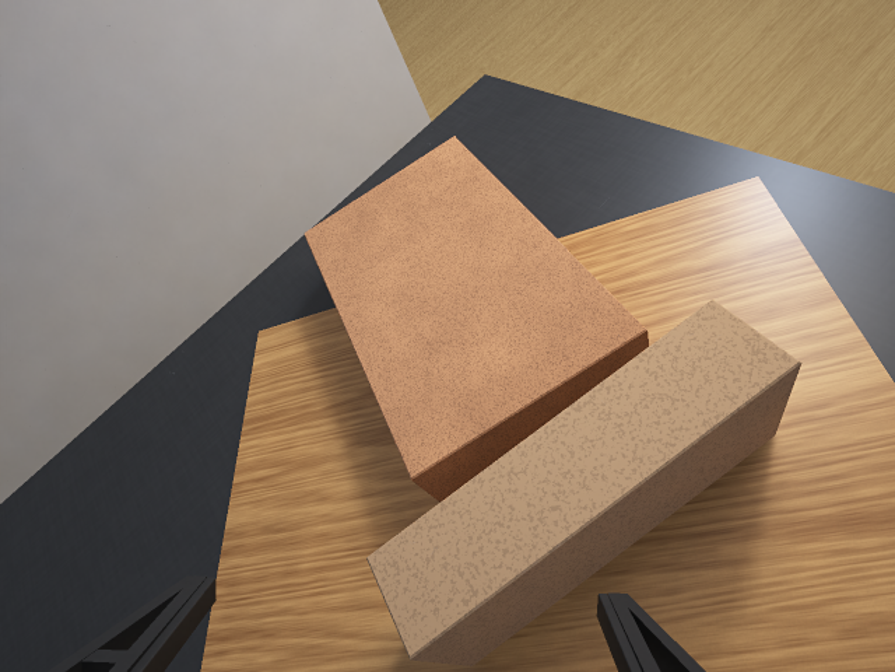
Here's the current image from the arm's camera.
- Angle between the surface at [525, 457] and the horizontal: 0 degrees
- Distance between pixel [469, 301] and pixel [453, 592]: 157 mm
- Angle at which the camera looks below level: 51 degrees
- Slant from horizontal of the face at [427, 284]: 0 degrees
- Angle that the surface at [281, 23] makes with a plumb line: 0 degrees
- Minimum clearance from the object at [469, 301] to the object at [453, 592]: 21 mm
